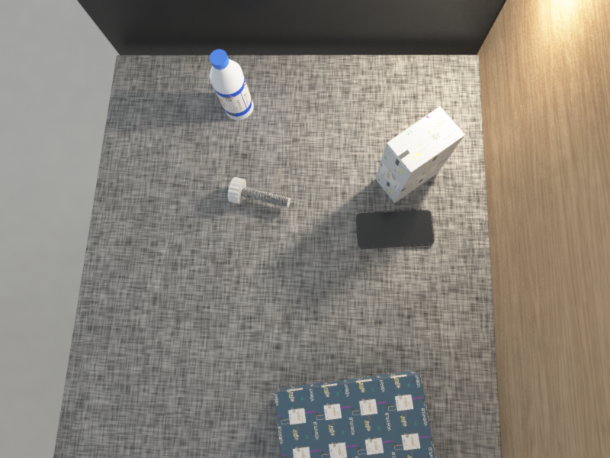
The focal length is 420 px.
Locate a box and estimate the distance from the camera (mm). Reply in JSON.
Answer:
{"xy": [418, 153], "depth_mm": 641}

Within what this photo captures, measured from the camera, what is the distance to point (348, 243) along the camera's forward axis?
2.571 feet

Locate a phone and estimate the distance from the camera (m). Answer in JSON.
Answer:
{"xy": [394, 229], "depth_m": 0.776}

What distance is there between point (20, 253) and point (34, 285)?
151 mm

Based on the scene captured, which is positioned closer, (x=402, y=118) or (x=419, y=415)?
(x=419, y=415)

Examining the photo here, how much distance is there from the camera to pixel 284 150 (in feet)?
2.73

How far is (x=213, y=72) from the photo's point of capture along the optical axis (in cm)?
72.4

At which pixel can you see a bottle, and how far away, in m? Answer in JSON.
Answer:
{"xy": [230, 85], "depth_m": 0.739}

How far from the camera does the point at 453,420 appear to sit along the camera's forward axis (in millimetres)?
706

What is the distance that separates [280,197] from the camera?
779 millimetres

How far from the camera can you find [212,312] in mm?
770

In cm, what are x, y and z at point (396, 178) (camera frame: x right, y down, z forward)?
(15.4, -8.6, 70.6)

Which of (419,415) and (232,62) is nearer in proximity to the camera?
(419,415)

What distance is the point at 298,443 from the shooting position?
2.157 ft

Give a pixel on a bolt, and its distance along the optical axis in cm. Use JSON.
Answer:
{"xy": [243, 191], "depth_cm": 78.5}

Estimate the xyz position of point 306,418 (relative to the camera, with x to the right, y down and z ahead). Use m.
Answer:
(0.002, 0.301, 0.665)

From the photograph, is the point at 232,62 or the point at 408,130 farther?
the point at 232,62

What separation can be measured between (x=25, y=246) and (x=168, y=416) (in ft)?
4.53

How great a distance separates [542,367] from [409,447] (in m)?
0.23

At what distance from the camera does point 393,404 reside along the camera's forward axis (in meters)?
0.66

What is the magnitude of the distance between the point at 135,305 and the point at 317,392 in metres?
0.37
